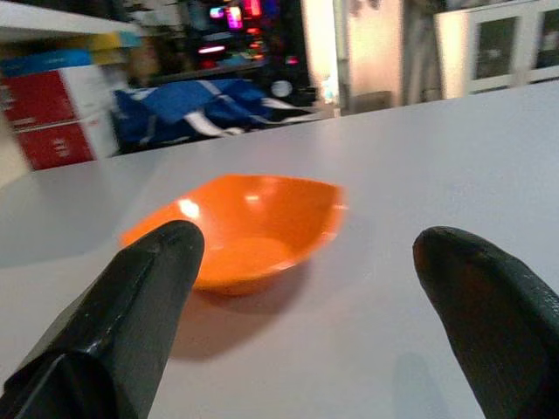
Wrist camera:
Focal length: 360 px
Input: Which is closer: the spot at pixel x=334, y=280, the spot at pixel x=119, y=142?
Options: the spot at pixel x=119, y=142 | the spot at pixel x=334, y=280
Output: the spot at pixel x=334, y=280
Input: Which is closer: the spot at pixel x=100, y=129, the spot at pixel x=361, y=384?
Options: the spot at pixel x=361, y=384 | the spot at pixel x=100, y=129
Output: the spot at pixel x=361, y=384
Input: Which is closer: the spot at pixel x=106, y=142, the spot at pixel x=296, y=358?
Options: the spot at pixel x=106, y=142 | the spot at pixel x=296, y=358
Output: the spot at pixel x=296, y=358
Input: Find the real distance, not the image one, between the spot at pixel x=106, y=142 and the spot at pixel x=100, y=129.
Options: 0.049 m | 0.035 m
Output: 0.035 m
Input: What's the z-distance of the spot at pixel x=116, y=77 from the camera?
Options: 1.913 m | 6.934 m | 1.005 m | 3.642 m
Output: 1.005 m
